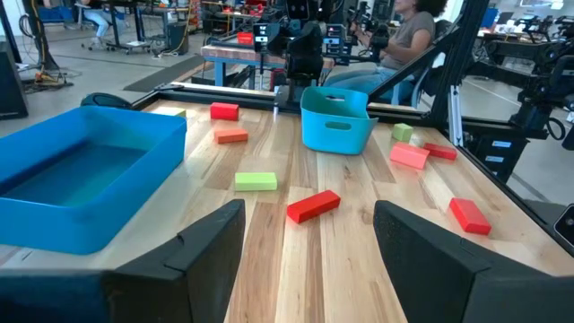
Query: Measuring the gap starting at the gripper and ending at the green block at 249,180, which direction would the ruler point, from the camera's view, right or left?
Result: left
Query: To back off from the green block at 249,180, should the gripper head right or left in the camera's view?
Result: right
